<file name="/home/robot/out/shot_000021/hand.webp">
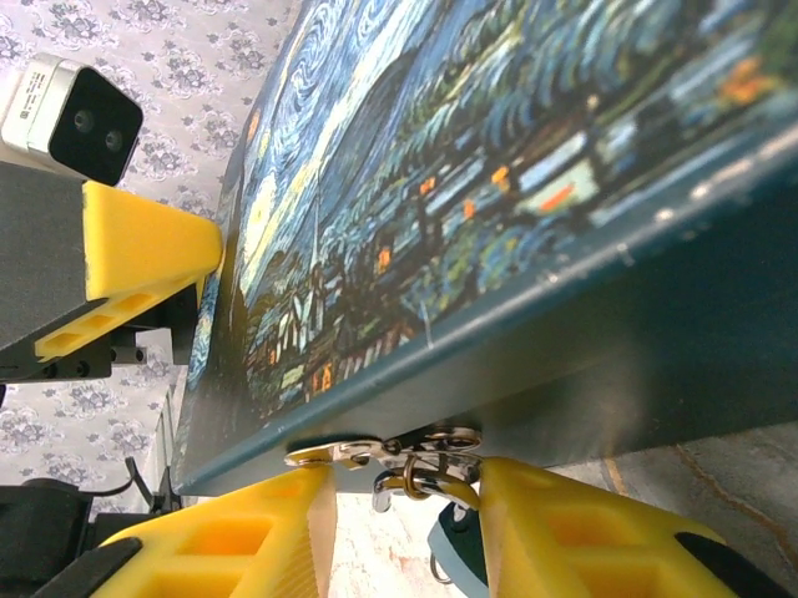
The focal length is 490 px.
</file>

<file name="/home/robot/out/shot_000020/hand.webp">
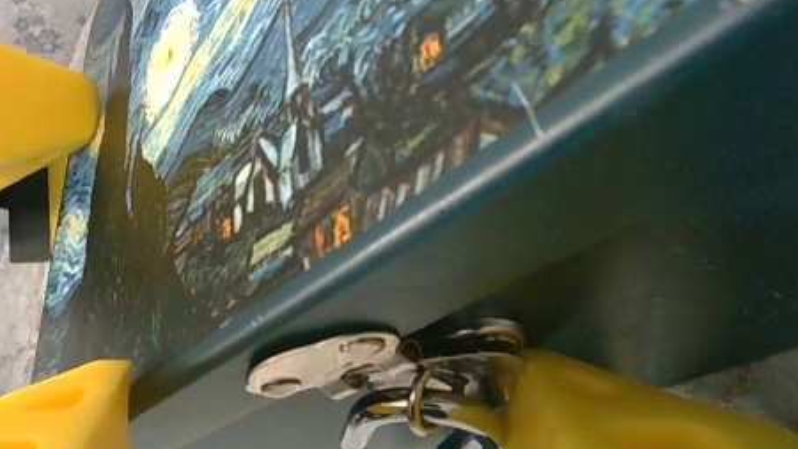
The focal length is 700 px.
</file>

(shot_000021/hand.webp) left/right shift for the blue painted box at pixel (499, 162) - Right 0.8 centimeters
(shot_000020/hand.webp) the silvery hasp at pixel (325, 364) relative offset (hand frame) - Right 0.0 centimeters, up 1.9 centimeters and back 1.4 centimeters
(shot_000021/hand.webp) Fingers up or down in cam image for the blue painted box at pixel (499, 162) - Up
